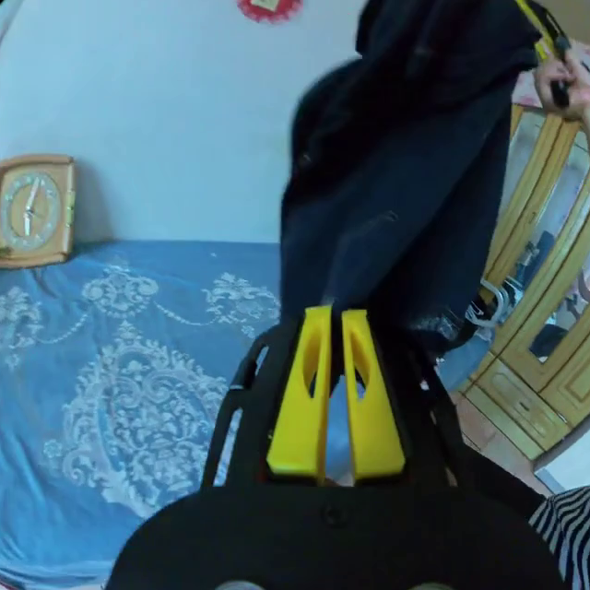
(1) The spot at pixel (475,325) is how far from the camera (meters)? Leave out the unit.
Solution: 1.020
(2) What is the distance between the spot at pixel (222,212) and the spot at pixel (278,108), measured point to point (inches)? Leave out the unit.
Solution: 21.6
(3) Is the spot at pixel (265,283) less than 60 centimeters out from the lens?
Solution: No.
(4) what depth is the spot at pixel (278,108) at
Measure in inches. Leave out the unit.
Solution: 40.1
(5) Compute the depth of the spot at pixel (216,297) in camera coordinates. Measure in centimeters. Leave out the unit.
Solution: 91.0
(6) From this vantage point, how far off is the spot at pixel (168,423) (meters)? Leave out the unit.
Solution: 0.488
